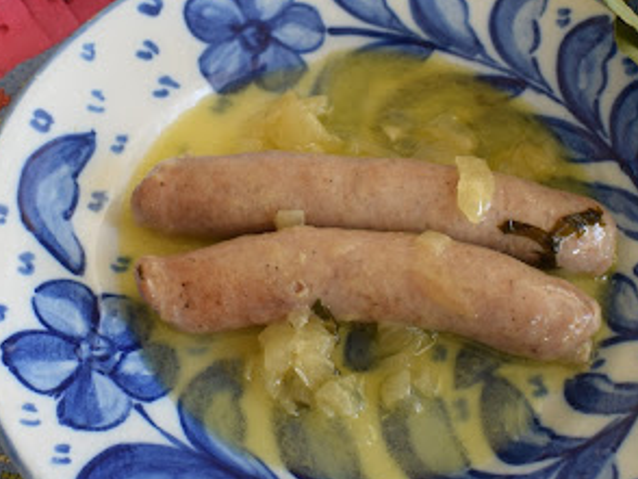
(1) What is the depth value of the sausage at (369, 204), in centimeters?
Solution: 48.4 centimeters from the camera.
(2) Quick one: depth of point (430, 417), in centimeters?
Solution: Around 45.7 centimeters.
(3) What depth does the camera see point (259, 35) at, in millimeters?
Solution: It's about 540 millimeters away.
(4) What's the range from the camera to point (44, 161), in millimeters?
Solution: Its depth is about 501 millimeters.
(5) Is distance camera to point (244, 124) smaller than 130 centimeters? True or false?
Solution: True
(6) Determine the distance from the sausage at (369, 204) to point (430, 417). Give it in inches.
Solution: Around 2.6 inches, point to point.
